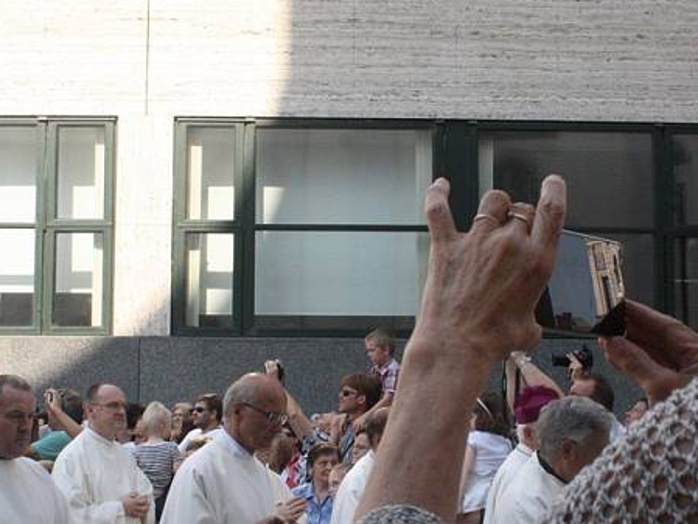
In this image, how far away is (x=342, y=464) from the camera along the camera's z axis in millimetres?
11612

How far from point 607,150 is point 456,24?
2226 mm

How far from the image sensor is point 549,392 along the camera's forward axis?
26.0ft

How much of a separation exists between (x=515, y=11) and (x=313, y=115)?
2567 mm

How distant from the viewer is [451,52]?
1744cm

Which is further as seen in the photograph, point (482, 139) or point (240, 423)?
point (482, 139)

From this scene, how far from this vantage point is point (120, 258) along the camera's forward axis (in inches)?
673

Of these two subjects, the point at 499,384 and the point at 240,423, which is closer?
the point at 240,423

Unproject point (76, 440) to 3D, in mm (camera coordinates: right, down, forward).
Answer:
(-2164, 1422, 12348)

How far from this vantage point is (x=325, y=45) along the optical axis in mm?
17373

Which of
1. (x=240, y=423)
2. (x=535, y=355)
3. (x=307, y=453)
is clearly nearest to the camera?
(x=240, y=423)

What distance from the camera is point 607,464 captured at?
132cm

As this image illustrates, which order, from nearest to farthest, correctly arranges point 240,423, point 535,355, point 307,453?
point 240,423, point 307,453, point 535,355

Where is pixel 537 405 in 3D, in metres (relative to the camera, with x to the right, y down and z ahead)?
(1.03, 0.79, 8.52)

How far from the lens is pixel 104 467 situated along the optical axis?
1236 cm

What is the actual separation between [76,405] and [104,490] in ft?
10.3

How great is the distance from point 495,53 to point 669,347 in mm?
15522

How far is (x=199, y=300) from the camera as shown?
17247mm

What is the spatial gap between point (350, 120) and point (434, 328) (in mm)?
15832

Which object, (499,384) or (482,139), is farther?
(482,139)

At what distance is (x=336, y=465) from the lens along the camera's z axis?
37.5 ft

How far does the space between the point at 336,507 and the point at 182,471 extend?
978 mm

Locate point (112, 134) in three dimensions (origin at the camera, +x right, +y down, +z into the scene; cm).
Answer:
(-261, -141, 1726)
